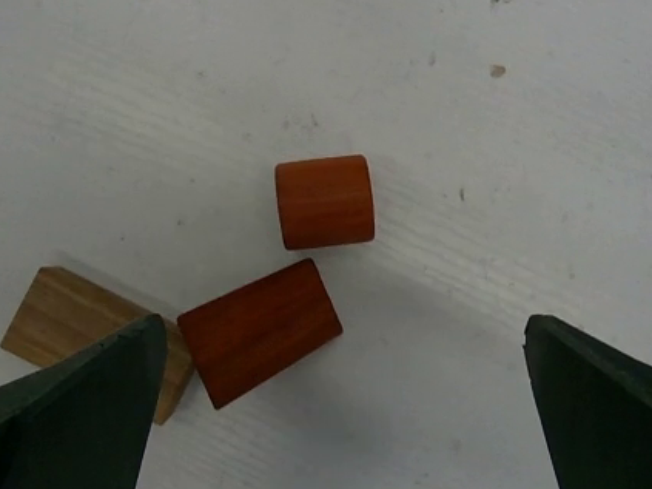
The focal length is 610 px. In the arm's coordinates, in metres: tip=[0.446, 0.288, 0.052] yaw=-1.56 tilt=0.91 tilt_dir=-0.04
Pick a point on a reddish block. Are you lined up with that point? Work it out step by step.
Reddish block: at (258, 333)
Spot straight below the gripper: (342, 298)
Gap right in the picture ≈ -0.027 m
Gap up in the picture ≈ -0.010 m
Picture right, in the arm's axes = (cos(yaw), sin(yaw)) = (cos(-1.56), sin(-1.56)) = (0.011, -1.000)
Picture up, in the arm's axes = (-sin(yaw), cos(yaw)) = (1.000, 0.011)
Move = gap right · picture right + gap up · picture up = -0.027 · (0.011, -1.000) + (-0.010) · (1.000, 0.011) = (-0.010, 0.027) m
Goal = tip + move = (0.446, 0.288) + (-0.010, 0.027) = (0.436, 0.315) m
Distance to move = √((-0.010)² + 0.027²) = 0.029 m
Lined up (within 0.02 m)? 0.029 ≥ 0.02, so no
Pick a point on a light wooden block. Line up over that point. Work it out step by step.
Light wooden block: at (74, 321)
Spot straight below the gripper: (342, 298)
Gap right in the picture ≈ -0.084 m
Gap up in the picture ≈ -0.005 m
Picture right, in the arm's axes = (cos(yaw), sin(yaw)) = (cos(-1.56), sin(-1.56)) = (0.011, -1.000)
Picture up, in the arm's axes = (-sin(yaw), cos(yaw)) = (1.000, 0.011)
Move = gap right · picture right + gap up · picture up = -0.084 · (0.011, -1.000) + (-0.005) · (1.000, 0.011) = (-0.006, 0.084) m
Goal = tip + move = (0.446, 0.288) + (-0.006, 0.084) = (0.440, 0.372) m
Distance to move = √((-0.006)² + 0.084²) = 0.084 m
Lined up before moving (within 0.02 m)? 0.084 ≥ 0.02, so no
